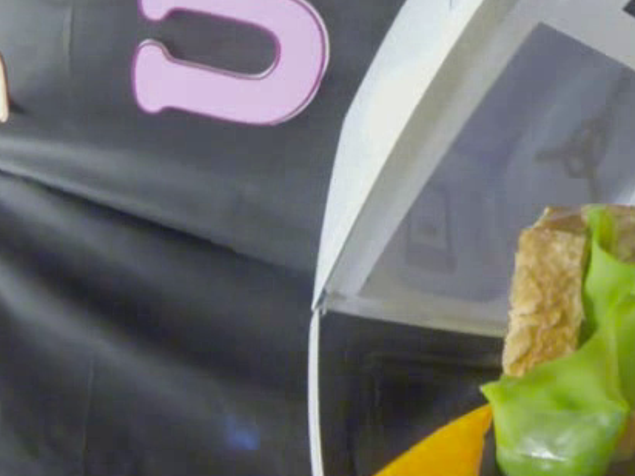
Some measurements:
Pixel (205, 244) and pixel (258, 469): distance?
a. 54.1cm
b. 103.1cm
a
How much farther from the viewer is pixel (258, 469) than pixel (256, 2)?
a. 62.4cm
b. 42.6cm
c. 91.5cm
b
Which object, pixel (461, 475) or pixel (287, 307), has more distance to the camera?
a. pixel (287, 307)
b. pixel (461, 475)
a
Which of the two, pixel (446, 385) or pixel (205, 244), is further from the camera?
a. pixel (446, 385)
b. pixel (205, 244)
b
